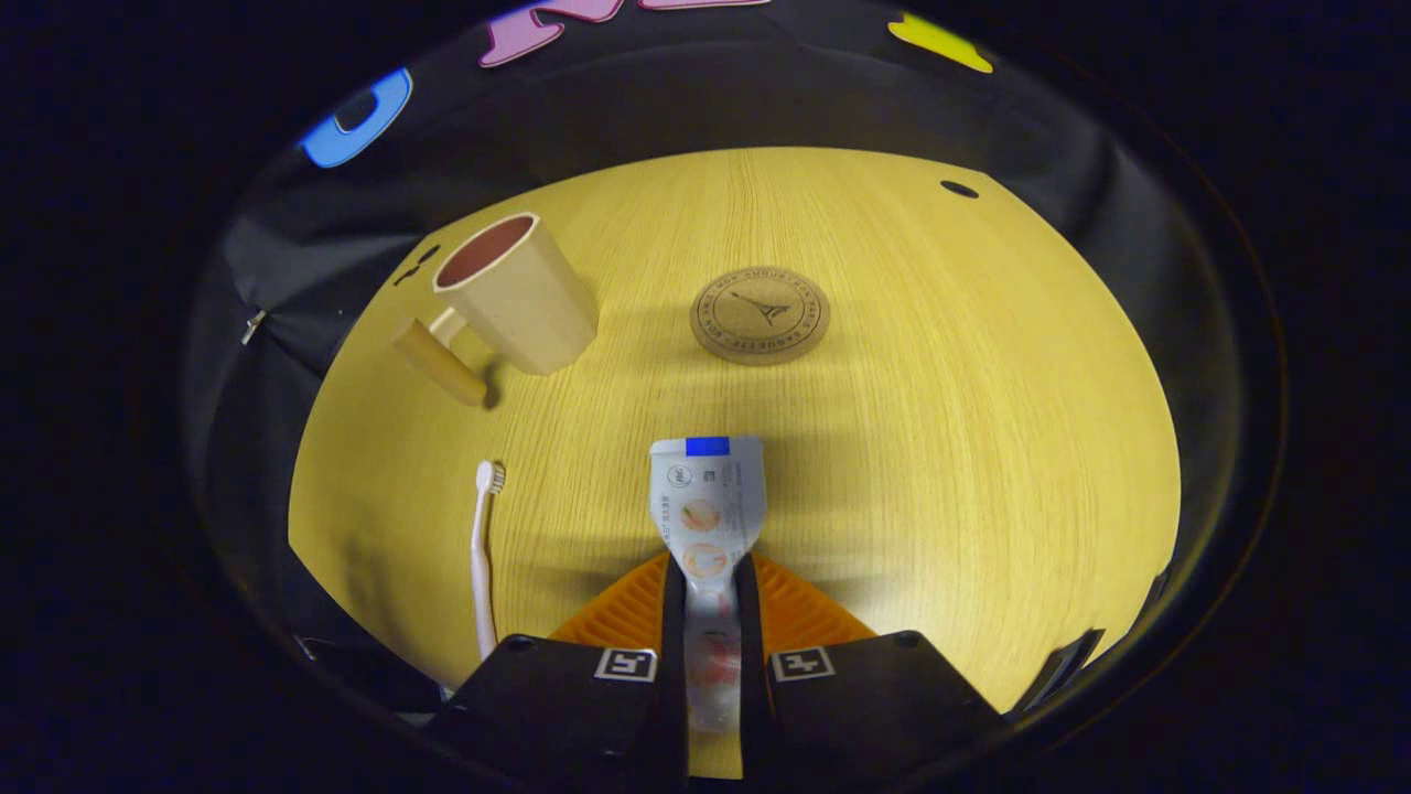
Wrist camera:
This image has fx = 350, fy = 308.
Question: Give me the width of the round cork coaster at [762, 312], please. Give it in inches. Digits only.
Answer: 3.3

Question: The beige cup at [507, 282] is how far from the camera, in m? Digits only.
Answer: 0.157

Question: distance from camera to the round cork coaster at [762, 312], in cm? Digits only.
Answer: 20.8

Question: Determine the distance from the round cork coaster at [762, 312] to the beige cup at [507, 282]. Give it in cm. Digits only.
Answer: 15.0

